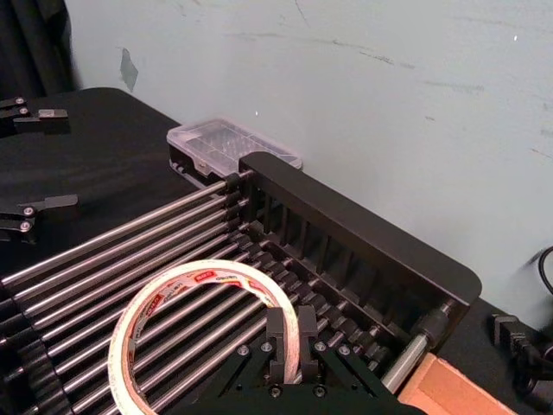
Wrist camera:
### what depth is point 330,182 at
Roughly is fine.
I'd estimate 15 inches.

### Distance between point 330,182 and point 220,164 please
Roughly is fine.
Roughly 5 inches.

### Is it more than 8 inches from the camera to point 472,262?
Yes.

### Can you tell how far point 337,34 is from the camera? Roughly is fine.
12 inches, roughly.

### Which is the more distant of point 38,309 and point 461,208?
That would be point 461,208.

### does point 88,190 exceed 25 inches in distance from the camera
No.

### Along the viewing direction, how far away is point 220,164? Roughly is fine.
That's 15 inches.

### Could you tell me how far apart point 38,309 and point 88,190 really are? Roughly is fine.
They're about 9 inches apart.

